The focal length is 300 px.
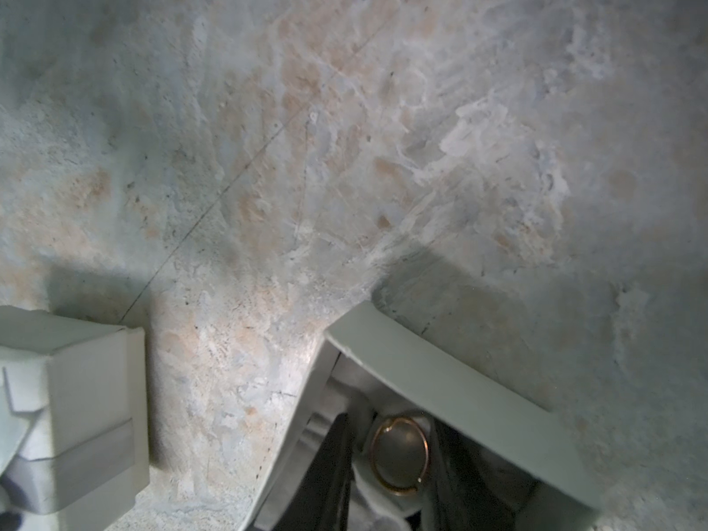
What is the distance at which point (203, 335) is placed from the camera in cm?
13.8

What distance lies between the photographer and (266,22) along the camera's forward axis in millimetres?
113

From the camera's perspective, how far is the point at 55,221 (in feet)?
0.53

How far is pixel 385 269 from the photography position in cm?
10.7

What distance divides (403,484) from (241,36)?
0.16 m

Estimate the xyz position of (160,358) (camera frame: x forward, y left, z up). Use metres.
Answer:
(0.148, 0.088, -0.040)

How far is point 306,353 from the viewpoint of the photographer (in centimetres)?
12.2

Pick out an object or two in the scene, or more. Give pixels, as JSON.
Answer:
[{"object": "open box", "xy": [436, 367]}, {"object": "gold ring", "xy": [399, 453]}]

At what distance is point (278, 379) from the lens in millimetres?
128

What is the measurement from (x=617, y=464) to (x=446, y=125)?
117mm

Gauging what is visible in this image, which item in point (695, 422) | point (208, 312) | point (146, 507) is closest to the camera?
point (695, 422)

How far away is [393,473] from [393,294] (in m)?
0.05

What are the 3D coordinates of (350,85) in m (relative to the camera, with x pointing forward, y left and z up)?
(0.105, 0.001, 0.059)

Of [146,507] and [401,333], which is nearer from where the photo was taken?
[401,333]

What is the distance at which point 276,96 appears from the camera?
4.51 inches

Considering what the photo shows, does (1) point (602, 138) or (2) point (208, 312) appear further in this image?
(2) point (208, 312)

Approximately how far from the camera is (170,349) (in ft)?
0.48

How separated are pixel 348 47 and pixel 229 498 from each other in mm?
182
